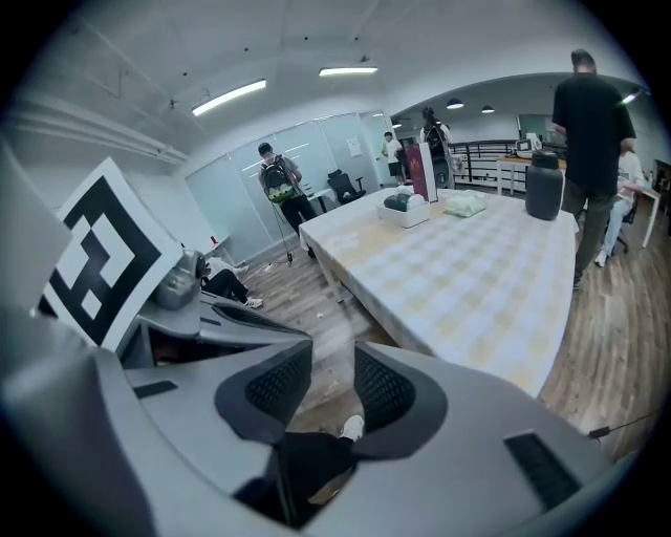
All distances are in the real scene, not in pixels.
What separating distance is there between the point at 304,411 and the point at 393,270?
97.6 centimetres

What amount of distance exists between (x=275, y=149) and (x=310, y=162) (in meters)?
0.87

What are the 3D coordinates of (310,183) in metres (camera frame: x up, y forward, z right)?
(1.973, 3.543, -0.559)

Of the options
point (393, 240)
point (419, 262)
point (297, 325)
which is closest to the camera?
point (419, 262)

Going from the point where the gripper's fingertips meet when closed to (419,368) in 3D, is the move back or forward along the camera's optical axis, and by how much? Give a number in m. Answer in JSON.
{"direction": "back", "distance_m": 0.045}

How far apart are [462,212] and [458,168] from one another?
3636mm

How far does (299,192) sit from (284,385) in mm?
2531

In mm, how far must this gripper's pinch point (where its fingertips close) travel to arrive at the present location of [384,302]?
240

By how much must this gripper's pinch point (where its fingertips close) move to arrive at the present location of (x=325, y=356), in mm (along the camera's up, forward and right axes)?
(-590, 921, -54)

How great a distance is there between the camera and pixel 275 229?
3.63m

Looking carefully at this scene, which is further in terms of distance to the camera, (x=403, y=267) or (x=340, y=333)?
(x=340, y=333)

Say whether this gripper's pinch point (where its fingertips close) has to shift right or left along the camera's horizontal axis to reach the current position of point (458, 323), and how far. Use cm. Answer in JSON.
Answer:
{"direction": "right", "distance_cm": 21.5}

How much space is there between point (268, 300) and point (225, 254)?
2367 millimetres

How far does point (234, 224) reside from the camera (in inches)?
128.08

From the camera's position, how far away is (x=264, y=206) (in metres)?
3.37

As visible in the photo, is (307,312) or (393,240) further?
(307,312)

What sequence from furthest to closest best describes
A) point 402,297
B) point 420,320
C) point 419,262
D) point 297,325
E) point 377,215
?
1. point 297,325
2. point 377,215
3. point 419,262
4. point 402,297
5. point 420,320

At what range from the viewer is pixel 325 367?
95.2 cm

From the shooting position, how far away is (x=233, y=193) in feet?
9.89

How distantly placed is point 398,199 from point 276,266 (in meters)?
2.45

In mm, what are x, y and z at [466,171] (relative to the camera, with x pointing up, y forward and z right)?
(2137, 2681, 3008)

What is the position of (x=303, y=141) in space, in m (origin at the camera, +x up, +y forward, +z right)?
(2.904, 3.126, -0.716)

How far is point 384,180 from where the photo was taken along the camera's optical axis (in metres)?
4.20

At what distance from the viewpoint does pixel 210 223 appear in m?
3.03

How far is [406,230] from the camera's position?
534 millimetres

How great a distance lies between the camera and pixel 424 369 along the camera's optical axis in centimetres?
6.0
